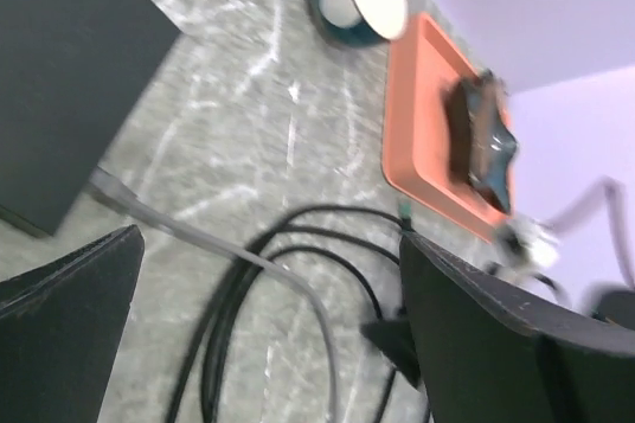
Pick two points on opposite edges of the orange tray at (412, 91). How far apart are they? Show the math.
True size ≈ 25.9 cm
Edge pixels: (408, 27), (449, 218)
Apparent size = √((449 − 408)² + (218 − 27)²) = 195 px
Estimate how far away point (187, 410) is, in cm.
30.7
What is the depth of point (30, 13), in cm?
24.1
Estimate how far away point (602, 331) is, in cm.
7.2
